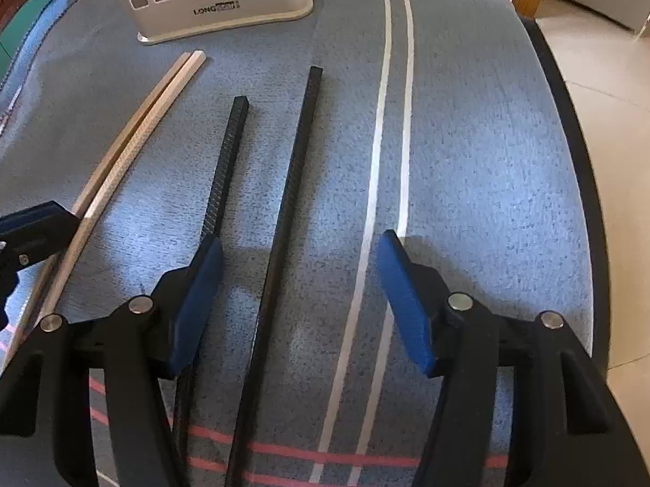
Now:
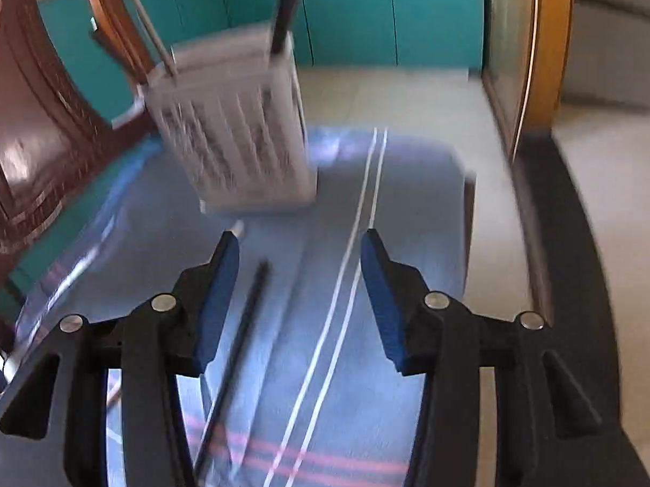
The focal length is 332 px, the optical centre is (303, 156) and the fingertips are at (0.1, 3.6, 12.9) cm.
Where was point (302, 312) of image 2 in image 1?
[320, 182]
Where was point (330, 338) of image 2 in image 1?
[381, 217]
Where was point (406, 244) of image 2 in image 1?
[470, 72]
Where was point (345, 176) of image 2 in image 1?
out of view
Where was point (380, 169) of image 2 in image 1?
out of view
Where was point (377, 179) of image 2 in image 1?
out of view
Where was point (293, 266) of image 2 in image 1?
[293, 105]
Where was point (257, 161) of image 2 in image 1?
out of view
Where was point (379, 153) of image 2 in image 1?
out of view
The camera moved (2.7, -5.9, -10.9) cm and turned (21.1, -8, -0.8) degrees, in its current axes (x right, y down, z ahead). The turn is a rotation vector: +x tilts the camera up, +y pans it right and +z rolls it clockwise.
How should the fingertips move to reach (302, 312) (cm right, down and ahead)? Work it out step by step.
Match in image 1: (320, 182)
Lens distortion: small
Corrected for the turn = (320, 182) rotated by (-21.1, 8, 0.8) degrees = (371, 318)
Disparity in x = 371 - 302 = 69 px
Pixels from centre = 371 - 303 = 68 px
Depth = (focal length · move right - pixels from centre · move ahead) / disparity = (332 · 2.7 - 68 · (-10.9)) / 69 = (896.4 - (-741.2)) / 69 = 1637.6 / 69 = 23.7 cm
Right of the camera ≈ 0.0 cm
Down from the camera ≈ 12.1 cm
Offset = (right, down, depth) - fingertips = (0.0, 12.1, 23.7) - (0.1, 3.6, 12.9) = (-0.1, 8.5, 10.8) cm
Between the fingers? no
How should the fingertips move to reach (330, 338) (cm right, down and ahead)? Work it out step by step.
Match in image 1: (381, 217)
Lens distortion: significant, but it mostly cancels in the depth
Corrected for the turn = (381, 217) rotated by (-21.1, 8, 0.8) degrees = (447, 369)
Disparity in x = 447 - 330 = 117 px
Pixels from centre = 447 - 303 = 144 px
Depth = (focal length · move right - pixels from centre · move ahead) / disparity = (332 · 2.7 - 144 · (-10.9)) / 117 = (896.4 - (-1569.6)) / 117 = 2466 / 117 = 21.1 cm
Right of the camera ≈ 1.9 cm
Down from the camera ≈ 13.1 cm
Offset = (right, down, depth) - fingertips = (1.9, 13.1, 21.1) - (0.1, 3.6, 12.9) = (1.8, 9.5, 8.2) cm
Between the fingers? no
